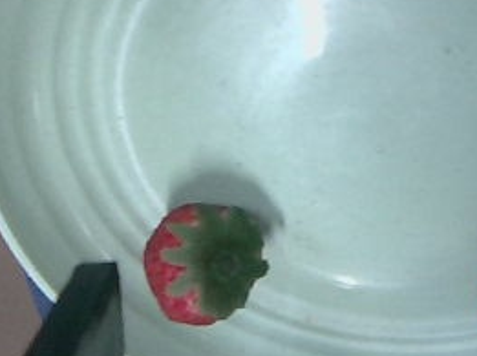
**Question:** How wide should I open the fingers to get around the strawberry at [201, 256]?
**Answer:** Close to 0.031 m.

